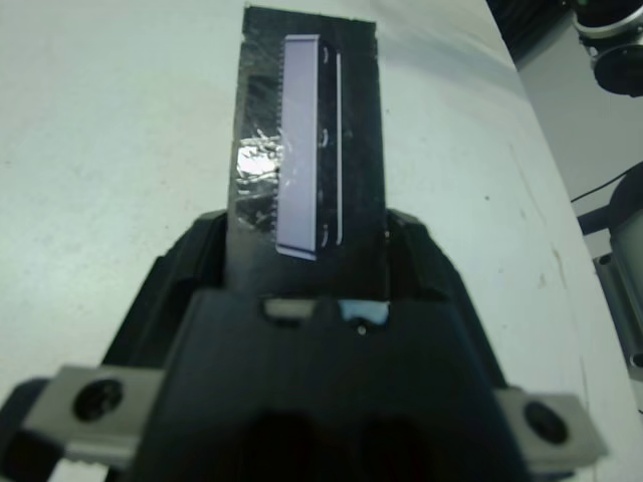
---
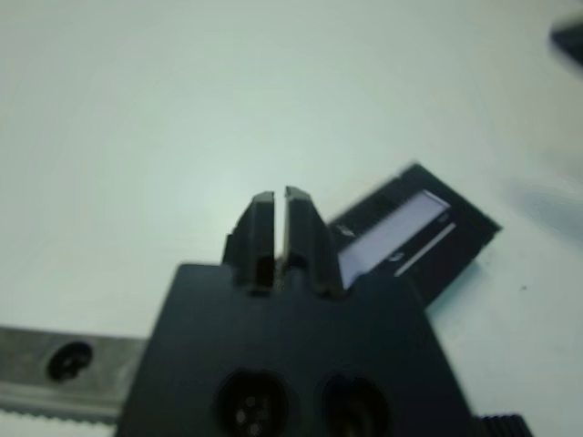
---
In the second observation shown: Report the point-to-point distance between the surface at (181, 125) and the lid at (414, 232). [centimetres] 18.3
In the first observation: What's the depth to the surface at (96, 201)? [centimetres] 12.3
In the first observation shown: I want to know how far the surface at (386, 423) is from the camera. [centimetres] 4.2
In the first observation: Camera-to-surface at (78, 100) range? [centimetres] 13.9
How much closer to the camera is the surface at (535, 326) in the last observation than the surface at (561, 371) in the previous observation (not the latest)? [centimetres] 3.9
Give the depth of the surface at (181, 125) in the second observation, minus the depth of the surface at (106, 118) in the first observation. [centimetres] 7.2
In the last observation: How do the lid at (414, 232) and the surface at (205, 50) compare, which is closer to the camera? lid at (414, 232)
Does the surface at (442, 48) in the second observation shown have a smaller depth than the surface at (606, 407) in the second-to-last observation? No.
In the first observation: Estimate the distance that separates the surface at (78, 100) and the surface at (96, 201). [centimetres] 5.7
